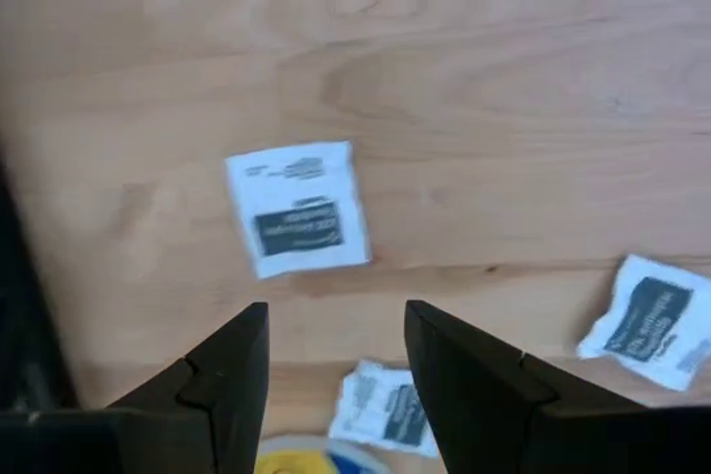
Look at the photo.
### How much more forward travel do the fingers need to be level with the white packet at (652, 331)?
5.7 centimetres.

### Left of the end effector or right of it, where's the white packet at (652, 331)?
Right.

